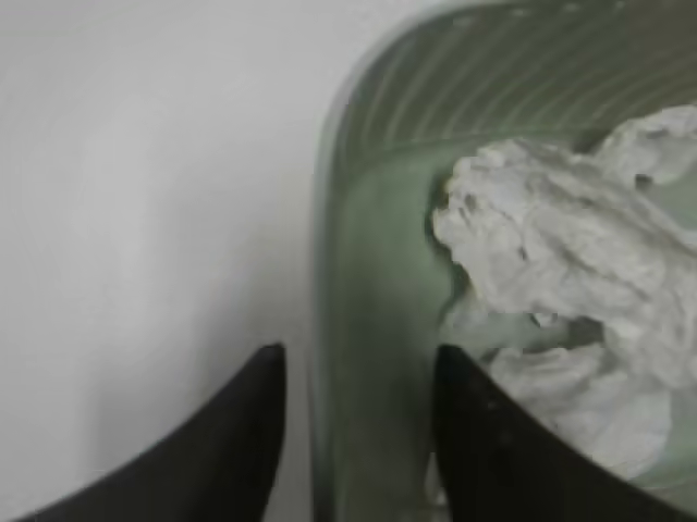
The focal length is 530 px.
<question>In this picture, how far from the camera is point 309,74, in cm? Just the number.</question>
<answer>16.5</answer>
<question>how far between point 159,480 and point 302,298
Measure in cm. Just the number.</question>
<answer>9.8</answer>
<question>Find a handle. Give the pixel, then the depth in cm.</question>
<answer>No handle in view.</answer>
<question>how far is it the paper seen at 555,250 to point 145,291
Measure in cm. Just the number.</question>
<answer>11.8</answer>
